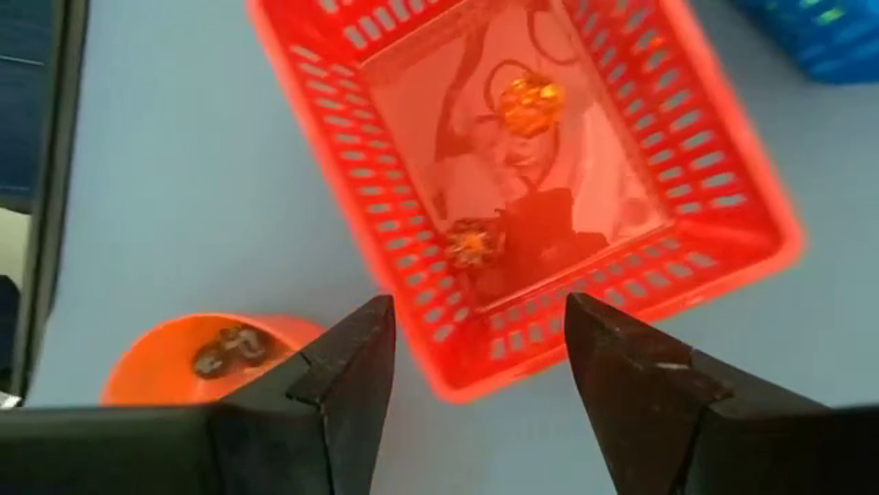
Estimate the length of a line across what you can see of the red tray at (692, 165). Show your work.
Real size ≈ 11.4 cm
Edge pixels: (346, 215), (707, 44)
Size in pixels = √((707 - 346)² + (215 - 44)²) = 399 px
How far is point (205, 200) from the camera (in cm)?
22.1
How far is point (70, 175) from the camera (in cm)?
23.8
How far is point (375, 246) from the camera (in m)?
0.144
